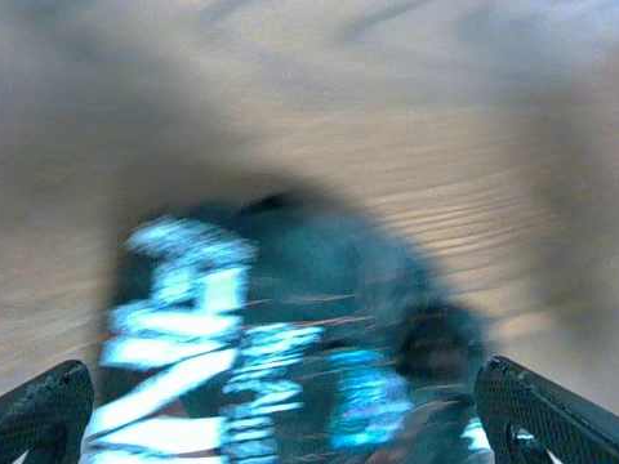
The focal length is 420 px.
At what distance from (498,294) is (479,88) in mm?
177

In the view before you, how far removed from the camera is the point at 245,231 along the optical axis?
0.722ft

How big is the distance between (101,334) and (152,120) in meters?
0.116

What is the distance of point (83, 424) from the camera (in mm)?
89

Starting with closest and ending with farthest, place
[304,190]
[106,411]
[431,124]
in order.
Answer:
[106,411] → [304,190] → [431,124]

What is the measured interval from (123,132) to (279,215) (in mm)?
95

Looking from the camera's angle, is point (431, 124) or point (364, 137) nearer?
point (364, 137)

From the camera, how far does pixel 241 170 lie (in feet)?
0.810

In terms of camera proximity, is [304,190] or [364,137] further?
[364,137]

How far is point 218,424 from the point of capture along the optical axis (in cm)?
19.0

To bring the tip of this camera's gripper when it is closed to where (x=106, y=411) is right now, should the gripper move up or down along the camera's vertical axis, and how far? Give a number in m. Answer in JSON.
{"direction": "down", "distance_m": 0.043}

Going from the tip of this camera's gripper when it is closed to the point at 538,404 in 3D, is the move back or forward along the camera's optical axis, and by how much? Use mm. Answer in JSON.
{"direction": "back", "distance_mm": 18}

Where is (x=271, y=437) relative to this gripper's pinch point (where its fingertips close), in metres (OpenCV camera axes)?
(-0.012, 0.065, 0.105)

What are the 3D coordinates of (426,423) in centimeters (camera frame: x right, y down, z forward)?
(6.7, 11.1, 24.6)

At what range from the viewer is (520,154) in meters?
0.379

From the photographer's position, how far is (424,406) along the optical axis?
0.248 meters

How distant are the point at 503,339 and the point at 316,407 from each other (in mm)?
180

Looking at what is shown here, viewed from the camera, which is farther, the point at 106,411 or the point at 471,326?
the point at 471,326

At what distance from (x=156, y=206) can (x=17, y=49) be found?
10.3 cm

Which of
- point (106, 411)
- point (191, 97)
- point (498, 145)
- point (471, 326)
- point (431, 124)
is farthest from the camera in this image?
point (498, 145)

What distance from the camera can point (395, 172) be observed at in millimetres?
304

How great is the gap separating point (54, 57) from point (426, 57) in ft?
0.886

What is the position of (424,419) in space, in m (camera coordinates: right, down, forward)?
(0.067, 0.109, 0.246)

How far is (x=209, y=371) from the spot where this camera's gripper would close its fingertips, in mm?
111

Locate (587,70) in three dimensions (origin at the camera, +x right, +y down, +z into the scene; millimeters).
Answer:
(299, -175, 466)

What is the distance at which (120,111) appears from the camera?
21.9cm

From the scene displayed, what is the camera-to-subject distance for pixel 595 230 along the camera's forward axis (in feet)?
1.346
